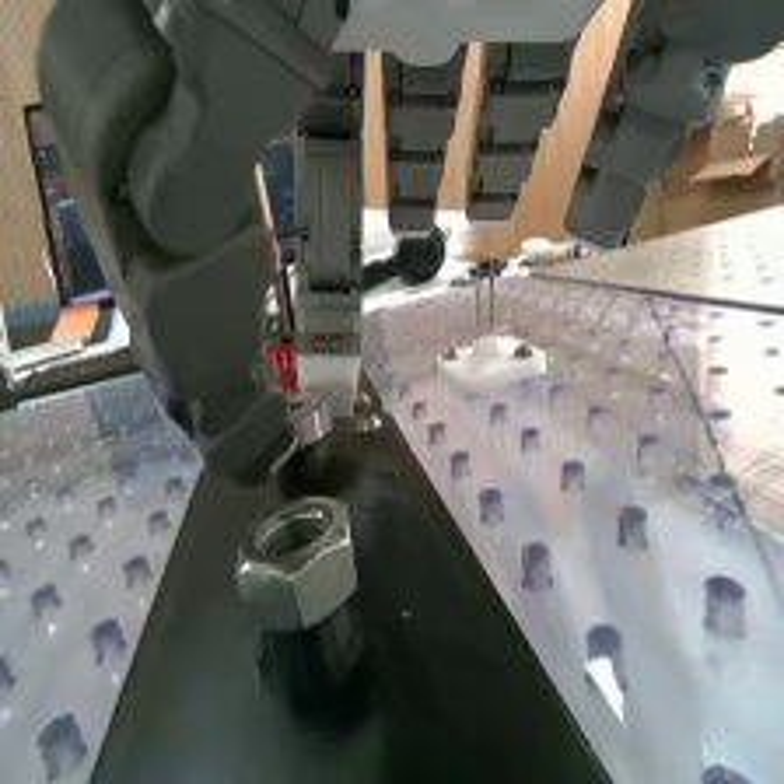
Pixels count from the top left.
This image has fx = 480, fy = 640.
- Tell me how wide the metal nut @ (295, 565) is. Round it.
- 2 centimetres.
